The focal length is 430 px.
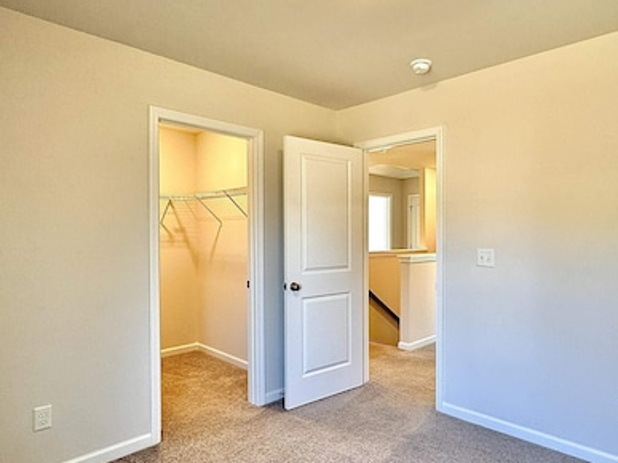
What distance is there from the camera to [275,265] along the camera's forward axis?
3431 mm

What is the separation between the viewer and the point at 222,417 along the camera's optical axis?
123 inches

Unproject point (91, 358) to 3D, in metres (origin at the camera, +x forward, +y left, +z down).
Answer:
(2.56, 1.20, 0.71)

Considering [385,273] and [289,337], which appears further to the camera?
[385,273]

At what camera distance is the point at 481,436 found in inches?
105

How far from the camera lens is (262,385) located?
3324 millimetres

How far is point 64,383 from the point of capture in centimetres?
247

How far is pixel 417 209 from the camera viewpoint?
8.41 meters

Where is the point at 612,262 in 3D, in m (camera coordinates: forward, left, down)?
(2.23, -1.68, 0.17)

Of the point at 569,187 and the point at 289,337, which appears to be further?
the point at 289,337

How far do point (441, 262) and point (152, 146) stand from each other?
205cm

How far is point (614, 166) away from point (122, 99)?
2.81 metres

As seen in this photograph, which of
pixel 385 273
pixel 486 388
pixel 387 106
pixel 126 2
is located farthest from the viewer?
pixel 385 273

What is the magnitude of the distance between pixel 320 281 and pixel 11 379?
1922mm

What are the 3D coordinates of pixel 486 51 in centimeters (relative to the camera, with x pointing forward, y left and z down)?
(253, -107, -108)

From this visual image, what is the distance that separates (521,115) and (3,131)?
2840 millimetres

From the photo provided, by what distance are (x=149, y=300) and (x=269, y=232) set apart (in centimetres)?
100

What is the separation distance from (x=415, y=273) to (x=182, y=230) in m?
2.63

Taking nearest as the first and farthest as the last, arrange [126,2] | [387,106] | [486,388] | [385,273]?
[126,2]
[486,388]
[387,106]
[385,273]

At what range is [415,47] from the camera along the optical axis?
2515 millimetres

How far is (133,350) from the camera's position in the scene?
107 inches

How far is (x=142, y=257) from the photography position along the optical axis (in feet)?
9.01

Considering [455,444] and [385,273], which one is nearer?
[455,444]
